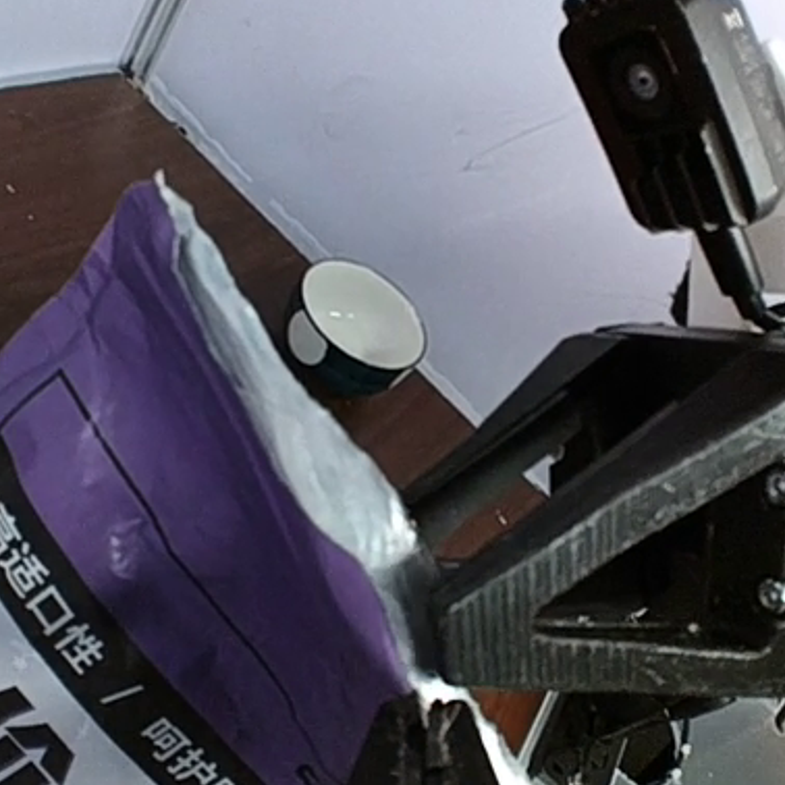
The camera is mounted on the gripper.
Q1. Determine if the bag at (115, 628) is positioned left of the end effector.
a) No
b) Yes
A1. b

Q2. How far in front of the end effector tip, along its axis, is the small dark cup?
a) 86.0 cm
b) 42.4 cm
A2. b

Q3. What's the approach distance from the fingertips to the bag in cm?
A3. 2.1 cm.

